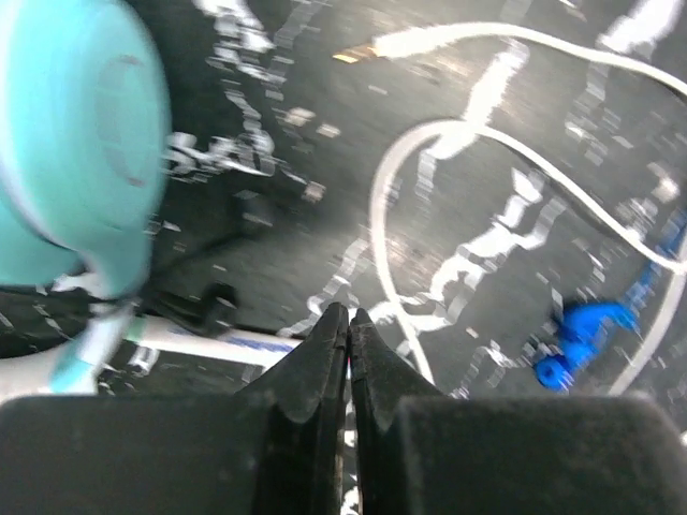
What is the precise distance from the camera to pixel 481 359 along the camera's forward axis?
220 mm

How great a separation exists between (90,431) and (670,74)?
0.698 feet

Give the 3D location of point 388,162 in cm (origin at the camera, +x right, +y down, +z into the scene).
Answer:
(1.7, -3.6, 17.7)

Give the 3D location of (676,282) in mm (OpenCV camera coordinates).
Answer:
(155, 12, 210)

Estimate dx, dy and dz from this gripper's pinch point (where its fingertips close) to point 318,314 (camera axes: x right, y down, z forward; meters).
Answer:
(-0.012, 0.006, 0.053)

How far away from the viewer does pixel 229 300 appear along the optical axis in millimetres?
197

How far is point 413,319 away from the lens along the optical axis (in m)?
0.21

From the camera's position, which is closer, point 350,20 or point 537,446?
point 537,446

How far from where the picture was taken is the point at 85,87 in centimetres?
10.5

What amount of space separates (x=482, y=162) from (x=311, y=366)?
120 millimetres

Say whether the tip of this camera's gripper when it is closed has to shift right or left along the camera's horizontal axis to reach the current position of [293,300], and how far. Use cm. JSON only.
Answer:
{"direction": "left", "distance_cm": 2.2}

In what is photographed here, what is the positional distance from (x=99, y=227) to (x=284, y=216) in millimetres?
75

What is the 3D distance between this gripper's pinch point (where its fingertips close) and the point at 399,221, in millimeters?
55

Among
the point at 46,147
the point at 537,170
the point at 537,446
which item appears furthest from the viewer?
the point at 537,170

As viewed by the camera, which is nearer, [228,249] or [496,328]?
[228,249]

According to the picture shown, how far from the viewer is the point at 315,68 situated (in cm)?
16.1

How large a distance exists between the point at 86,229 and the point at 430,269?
0.13m

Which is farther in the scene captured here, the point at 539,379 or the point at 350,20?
the point at 539,379

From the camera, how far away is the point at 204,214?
0.18 metres

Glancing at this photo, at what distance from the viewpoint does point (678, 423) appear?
0.818 ft

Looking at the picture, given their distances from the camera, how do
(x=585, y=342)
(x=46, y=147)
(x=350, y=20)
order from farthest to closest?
(x=585, y=342) > (x=350, y=20) > (x=46, y=147)

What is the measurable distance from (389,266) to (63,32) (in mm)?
134

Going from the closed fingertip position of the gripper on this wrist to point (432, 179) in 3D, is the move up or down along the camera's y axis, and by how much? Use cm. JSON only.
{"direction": "up", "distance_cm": 4.9}

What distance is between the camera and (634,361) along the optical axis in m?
0.23

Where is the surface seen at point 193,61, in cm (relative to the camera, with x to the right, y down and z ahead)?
(-5.0, -6.6, 15.7)

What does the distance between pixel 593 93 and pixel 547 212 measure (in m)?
0.05

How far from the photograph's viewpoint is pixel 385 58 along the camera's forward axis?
161 millimetres
